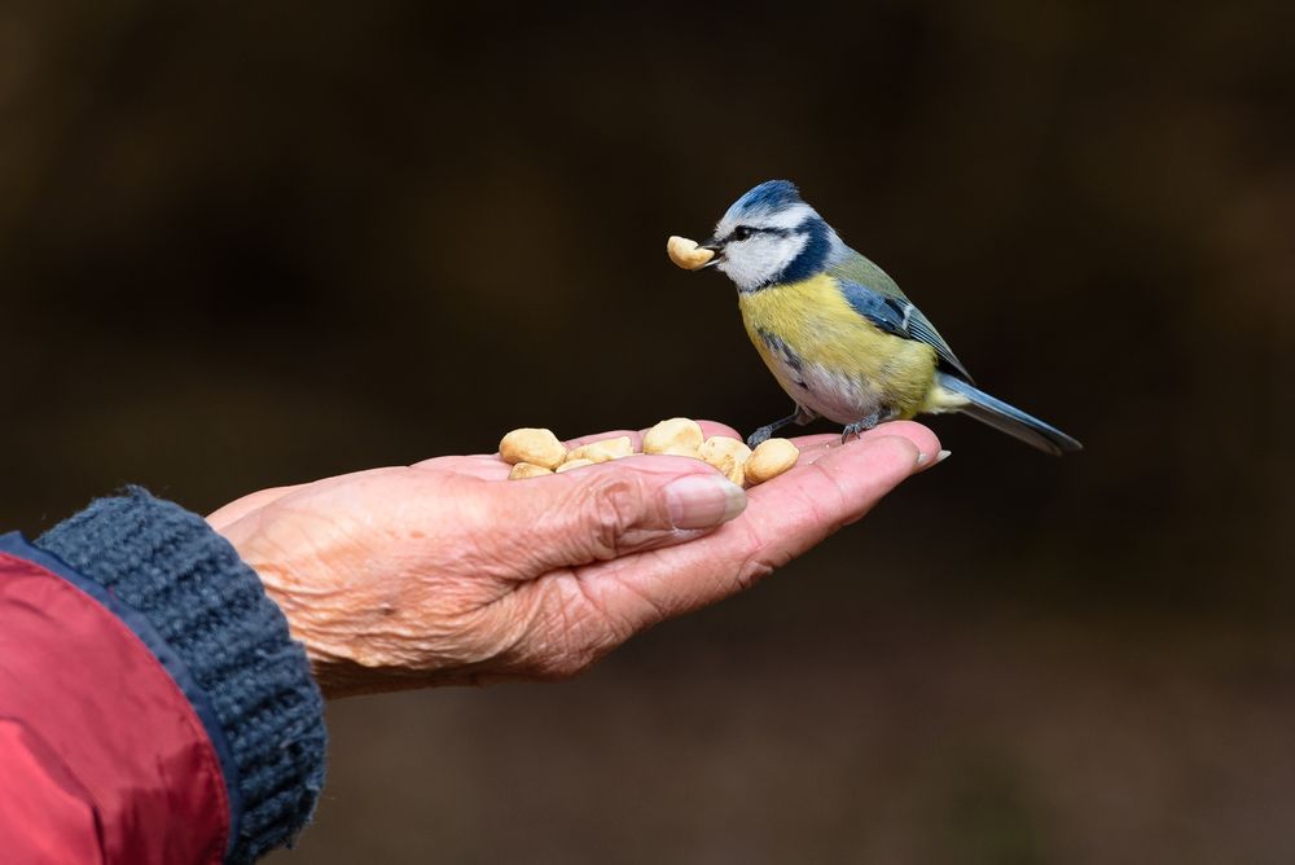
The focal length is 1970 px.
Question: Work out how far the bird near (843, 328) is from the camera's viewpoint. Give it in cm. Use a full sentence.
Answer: The range from the camera to the bird near (843, 328) is 49.6 centimetres.

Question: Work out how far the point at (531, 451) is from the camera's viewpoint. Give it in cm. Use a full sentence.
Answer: The range from the camera to the point at (531, 451) is 46.4 centimetres.

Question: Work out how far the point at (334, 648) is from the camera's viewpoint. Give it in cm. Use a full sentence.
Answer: The range from the camera to the point at (334, 648) is 38.5 centimetres.

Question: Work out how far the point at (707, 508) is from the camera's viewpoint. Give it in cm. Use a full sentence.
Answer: The range from the camera to the point at (707, 508) is 39.0 centimetres.

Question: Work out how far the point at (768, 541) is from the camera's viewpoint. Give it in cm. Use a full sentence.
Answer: The range from the camera to the point at (768, 541) is 41.1 centimetres.

